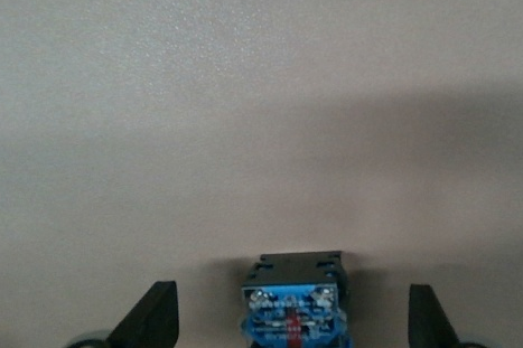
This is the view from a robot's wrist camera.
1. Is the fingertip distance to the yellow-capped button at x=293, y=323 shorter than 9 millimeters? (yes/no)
no
